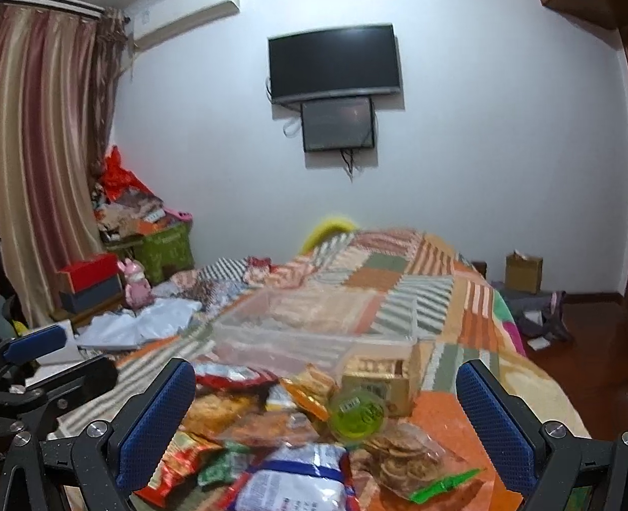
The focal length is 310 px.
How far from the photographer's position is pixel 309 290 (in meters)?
0.639

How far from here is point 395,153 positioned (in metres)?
1.641

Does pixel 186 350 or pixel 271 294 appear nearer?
pixel 186 350

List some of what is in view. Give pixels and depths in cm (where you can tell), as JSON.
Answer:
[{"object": "round lime-green lidded cup", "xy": [359, 414], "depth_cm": 26.3}, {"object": "tan cardboard carton", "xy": [384, 379], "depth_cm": 29.1}, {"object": "clear plastic rectangular storage bin", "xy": [313, 328]}, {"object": "green clip", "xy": [444, 486], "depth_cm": 15.7}]

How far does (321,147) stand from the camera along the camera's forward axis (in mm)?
1651

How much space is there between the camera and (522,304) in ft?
4.344

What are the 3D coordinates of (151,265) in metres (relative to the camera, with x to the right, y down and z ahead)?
(-0.932, 0.045, 1.622)

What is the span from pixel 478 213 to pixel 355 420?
1681 mm

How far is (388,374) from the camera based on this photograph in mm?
293

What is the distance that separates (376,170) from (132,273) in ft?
4.417

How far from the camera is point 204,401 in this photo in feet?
0.915

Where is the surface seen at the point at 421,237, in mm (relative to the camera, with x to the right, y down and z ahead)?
(336, -60, 941)

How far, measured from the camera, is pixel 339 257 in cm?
83.1

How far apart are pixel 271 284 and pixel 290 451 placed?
26.85 inches

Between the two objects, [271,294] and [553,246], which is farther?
[553,246]

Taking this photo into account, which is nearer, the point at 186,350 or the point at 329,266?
the point at 186,350

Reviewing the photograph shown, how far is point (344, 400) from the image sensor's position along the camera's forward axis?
0.889ft

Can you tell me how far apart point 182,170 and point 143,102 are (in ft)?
2.220
